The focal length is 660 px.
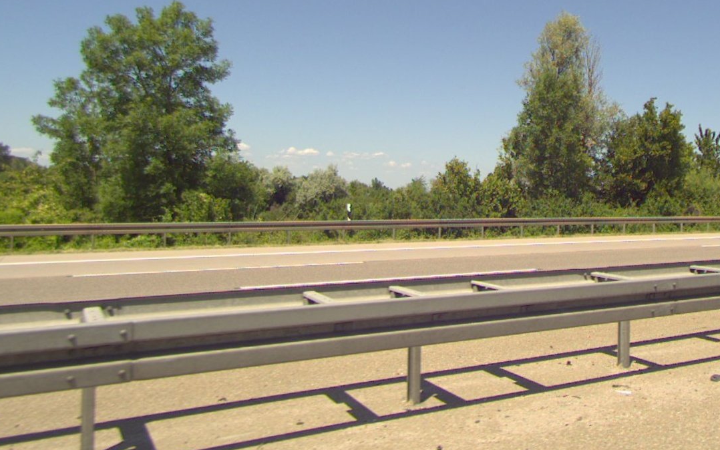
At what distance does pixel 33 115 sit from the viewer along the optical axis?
31343 mm

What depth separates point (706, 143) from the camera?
45.5 m

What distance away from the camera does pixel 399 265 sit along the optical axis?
13546 millimetres

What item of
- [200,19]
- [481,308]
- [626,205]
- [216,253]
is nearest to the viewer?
[481,308]

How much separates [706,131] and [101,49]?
136ft

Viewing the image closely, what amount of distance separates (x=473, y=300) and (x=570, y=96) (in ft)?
97.1

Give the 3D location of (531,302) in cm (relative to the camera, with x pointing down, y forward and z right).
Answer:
(52, 457, 121)

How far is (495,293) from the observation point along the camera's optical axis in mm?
4379

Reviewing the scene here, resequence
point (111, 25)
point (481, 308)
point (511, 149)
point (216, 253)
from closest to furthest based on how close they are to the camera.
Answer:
point (481, 308) < point (216, 253) < point (111, 25) < point (511, 149)

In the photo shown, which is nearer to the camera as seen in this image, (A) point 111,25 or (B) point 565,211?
(A) point 111,25

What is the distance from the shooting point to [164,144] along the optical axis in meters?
27.3

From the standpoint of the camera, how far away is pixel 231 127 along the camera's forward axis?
29841 mm

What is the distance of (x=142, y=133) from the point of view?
85.3 feet

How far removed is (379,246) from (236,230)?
22.8 ft

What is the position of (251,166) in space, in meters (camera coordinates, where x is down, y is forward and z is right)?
(-2.43, 28.82, -4.54)

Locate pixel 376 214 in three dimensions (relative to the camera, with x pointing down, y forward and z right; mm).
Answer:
(-439, 28067, 744)

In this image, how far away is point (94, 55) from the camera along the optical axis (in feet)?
86.1

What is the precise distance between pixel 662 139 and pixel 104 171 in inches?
1090

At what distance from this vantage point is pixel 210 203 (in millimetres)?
25016

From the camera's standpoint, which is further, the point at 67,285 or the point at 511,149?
the point at 511,149

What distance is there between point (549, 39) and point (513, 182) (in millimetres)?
10710

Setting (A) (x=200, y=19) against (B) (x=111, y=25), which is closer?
(B) (x=111, y=25)

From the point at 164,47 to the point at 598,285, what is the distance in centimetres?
2600
